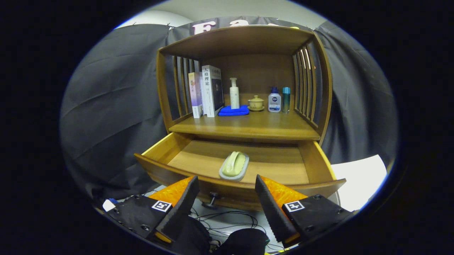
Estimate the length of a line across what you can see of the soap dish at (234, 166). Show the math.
Physical size ≈ 7.6 cm
Opposite edges: (223, 161), (246, 171)
Size in pixels = √((246 − 223)² + (171 − 161)²) = 25 px
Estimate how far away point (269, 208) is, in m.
0.080
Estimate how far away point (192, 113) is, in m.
0.560
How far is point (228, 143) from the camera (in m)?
0.504
